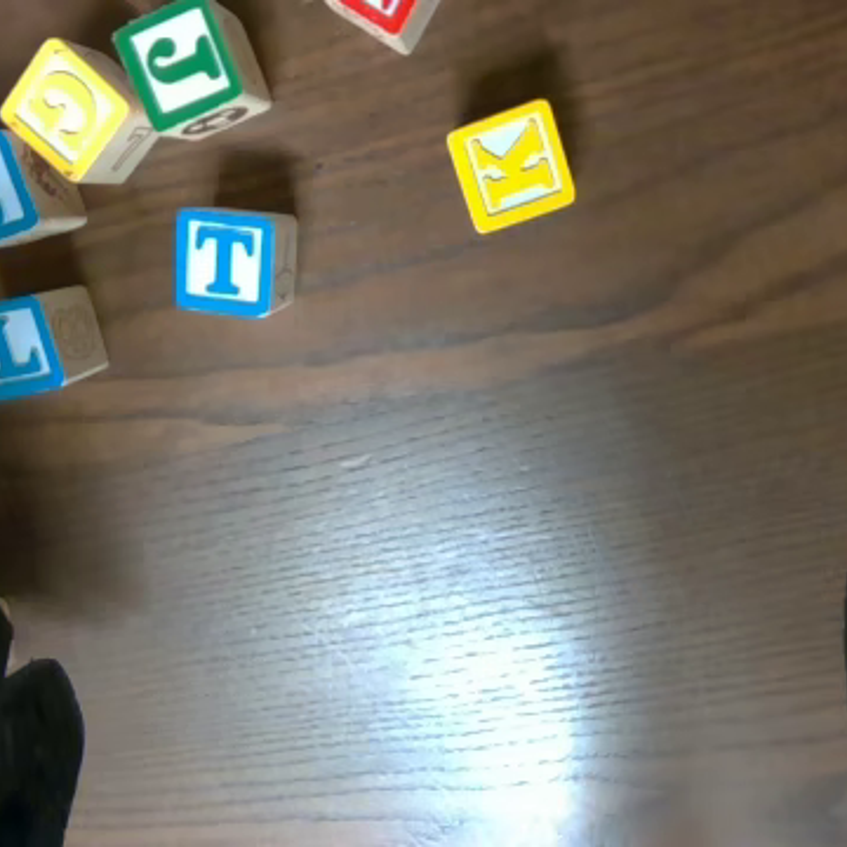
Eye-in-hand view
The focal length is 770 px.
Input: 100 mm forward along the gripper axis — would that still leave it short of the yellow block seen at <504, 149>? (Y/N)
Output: Y
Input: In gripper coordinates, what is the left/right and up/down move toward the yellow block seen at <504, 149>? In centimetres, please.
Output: right 1.8 cm and up 5.1 cm
